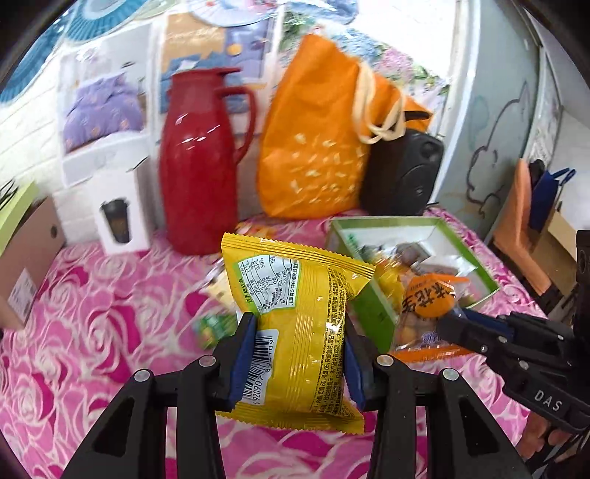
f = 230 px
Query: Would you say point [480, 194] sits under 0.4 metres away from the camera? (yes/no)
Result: No.
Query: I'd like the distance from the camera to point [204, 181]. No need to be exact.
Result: Roughly 0.30 metres.
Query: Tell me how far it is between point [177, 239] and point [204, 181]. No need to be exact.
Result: Roughly 0.11 metres.
